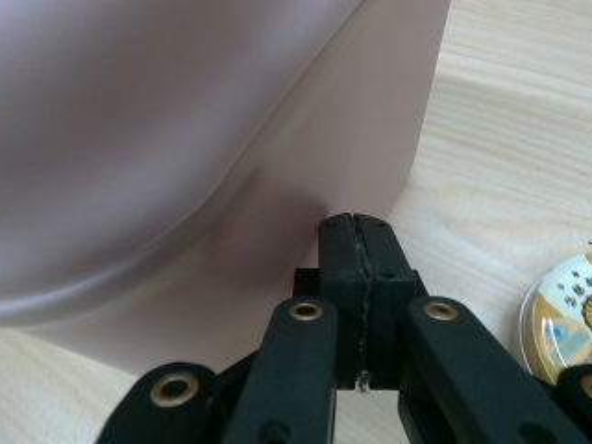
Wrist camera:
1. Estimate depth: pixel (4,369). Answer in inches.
roughly 6.7 inches
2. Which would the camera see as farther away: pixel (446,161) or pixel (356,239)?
pixel (446,161)
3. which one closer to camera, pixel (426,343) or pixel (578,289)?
pixel (426,343)
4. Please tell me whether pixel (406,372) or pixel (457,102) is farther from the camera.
pixel (457,102)
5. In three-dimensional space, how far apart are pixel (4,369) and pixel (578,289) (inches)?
roughly 8.9 inches
